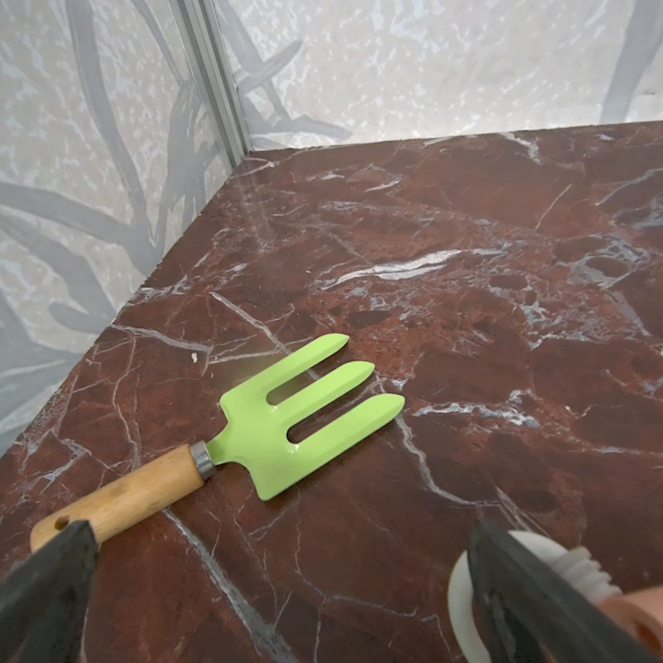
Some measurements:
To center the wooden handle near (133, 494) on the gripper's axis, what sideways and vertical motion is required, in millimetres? 71 mm left; 60 mm down
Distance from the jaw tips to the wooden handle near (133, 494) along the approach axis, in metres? Approximately 0.065 m
